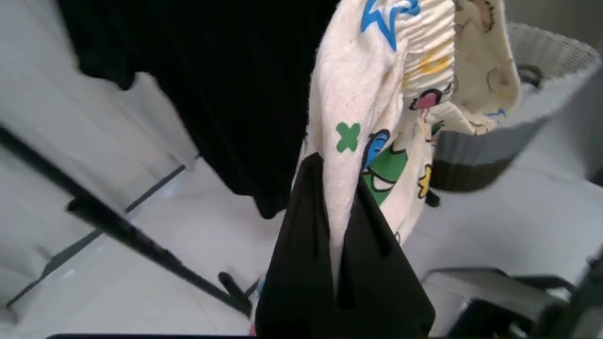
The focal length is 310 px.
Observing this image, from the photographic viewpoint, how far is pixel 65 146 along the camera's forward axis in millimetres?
1128

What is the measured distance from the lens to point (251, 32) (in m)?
0.419

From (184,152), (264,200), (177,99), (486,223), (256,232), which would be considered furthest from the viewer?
(184,152)

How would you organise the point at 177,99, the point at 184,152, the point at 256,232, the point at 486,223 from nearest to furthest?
the point at 177,99, the point at 486,223, the point at 256,232, the point at 184,152

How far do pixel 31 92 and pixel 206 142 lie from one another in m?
0.770

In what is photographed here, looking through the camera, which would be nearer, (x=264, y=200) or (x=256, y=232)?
(x=264, y=200)

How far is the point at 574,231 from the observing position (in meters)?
0.951

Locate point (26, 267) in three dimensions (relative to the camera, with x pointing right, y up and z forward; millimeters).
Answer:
(-1117, -401, 1233)

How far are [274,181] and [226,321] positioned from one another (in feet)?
1.982

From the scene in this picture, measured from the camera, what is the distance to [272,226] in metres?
1.214

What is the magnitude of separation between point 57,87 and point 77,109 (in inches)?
3.87

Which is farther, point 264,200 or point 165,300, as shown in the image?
point 165,300

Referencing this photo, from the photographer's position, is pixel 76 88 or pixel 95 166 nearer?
pixel 76 88

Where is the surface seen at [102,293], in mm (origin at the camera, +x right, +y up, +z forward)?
(-781, -487, 1191)

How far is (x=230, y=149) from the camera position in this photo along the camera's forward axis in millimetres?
633

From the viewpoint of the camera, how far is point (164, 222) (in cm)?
133.9

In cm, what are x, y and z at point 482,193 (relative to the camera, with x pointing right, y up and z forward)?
(65.3, -8.6, 109.7)

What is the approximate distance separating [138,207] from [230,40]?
48.34 inches

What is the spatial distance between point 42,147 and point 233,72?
1015 millimetres

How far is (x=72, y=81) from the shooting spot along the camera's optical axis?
3.404 ft

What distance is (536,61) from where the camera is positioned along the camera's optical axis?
91.3 centimetres

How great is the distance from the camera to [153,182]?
1445mm

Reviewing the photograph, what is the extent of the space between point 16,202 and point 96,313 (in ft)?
1.640
